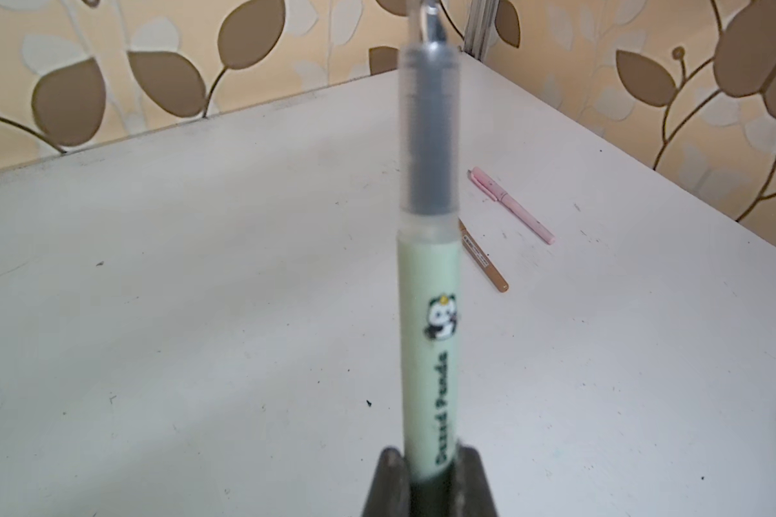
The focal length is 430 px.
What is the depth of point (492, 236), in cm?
48.7
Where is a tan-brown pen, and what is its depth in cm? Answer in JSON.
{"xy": [485, 263], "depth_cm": 44.9}
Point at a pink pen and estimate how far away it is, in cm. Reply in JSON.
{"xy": [512, 204], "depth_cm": 52.1}
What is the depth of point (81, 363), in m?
0.331
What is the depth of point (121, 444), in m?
0.297
